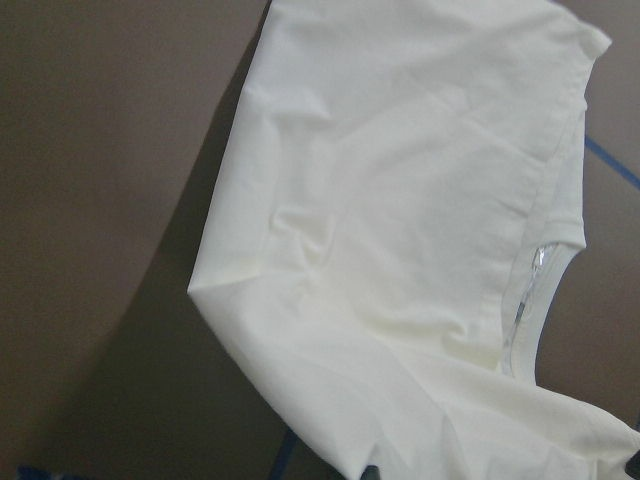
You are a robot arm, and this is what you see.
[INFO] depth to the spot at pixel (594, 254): 46.6 cm.
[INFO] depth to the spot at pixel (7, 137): 26.1 cm.
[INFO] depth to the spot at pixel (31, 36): 26.4 cm.
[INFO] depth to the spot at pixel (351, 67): 34.6 cm.
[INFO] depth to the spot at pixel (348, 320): 33.5 cm.
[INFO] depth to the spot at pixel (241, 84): 31.6 cm.
